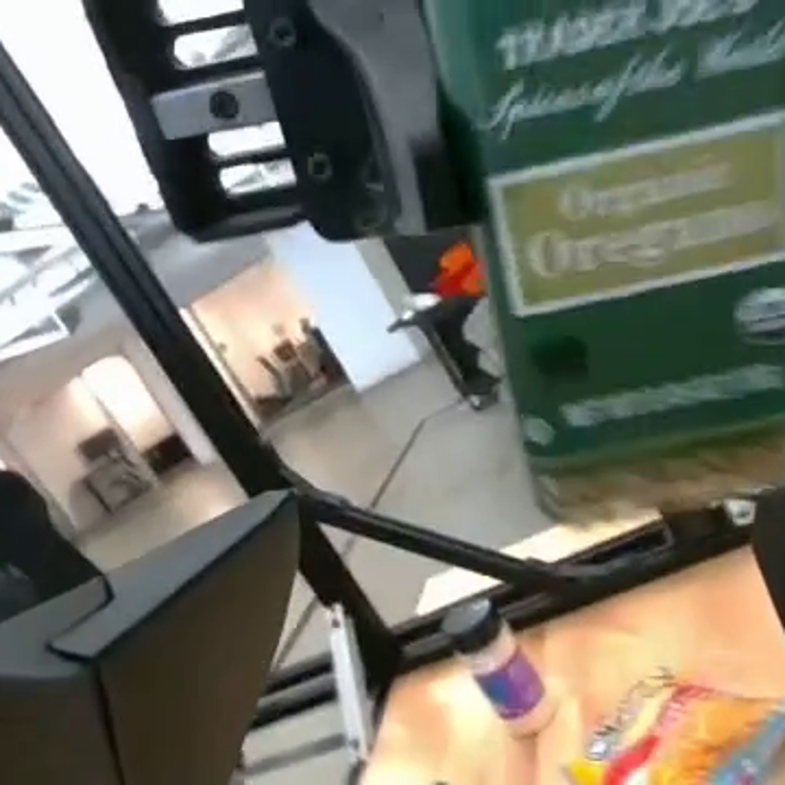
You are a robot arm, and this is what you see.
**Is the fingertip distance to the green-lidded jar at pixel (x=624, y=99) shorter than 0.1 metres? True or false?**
true

